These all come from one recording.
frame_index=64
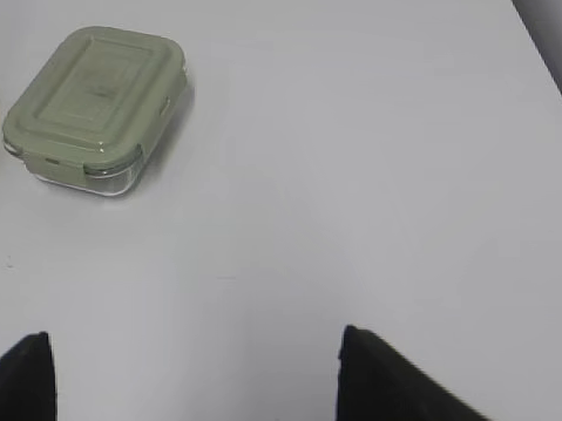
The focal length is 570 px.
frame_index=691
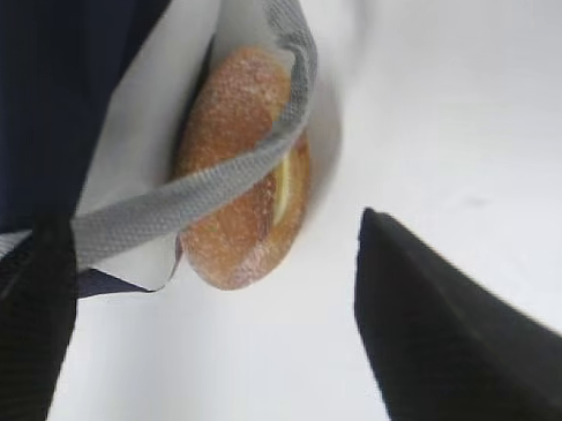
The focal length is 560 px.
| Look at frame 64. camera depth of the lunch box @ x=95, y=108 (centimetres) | 40.3 |
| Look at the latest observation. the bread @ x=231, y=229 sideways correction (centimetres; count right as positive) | 0.9 |
